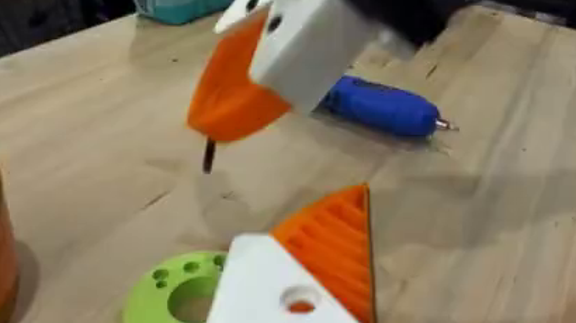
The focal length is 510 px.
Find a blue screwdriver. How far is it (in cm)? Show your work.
Position in the image: (377, 106)
Edges: (380, 130), (394, 88)
Apparent size = √((394 - 380)² + (130 - 88)²) = 44 px
Physical size ≈ 4.6 cm
Distance from the camera = focal length × physical size / apparent size = 510 × 4.6 / 44 = 53.3 cm
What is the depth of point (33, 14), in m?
2.40
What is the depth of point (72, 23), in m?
2.34
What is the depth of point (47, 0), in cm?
254.9
